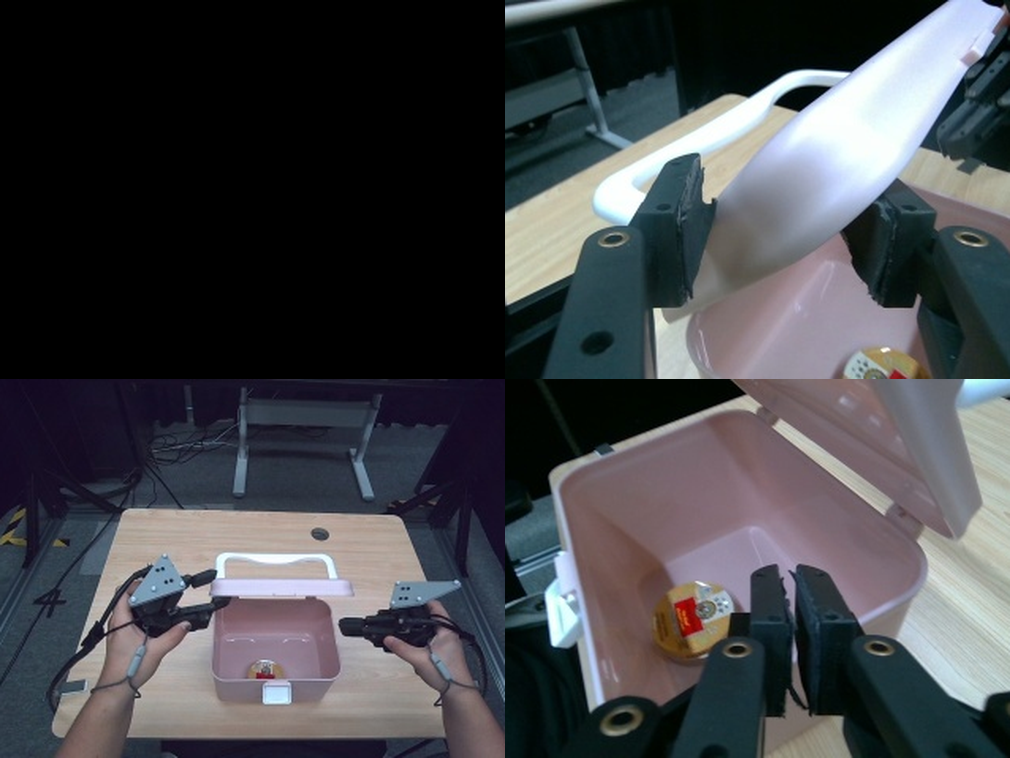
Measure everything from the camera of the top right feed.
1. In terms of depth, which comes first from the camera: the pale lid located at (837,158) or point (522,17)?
the pale lid located at (837,158)
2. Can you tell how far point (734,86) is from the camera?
approximately 160 centimeters
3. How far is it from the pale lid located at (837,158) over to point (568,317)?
approximately 6 centimeters
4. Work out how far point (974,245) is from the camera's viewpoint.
approximately 7 centimeters
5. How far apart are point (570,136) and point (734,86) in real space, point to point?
approximately 101 centimeters
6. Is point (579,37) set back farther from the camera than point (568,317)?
yes
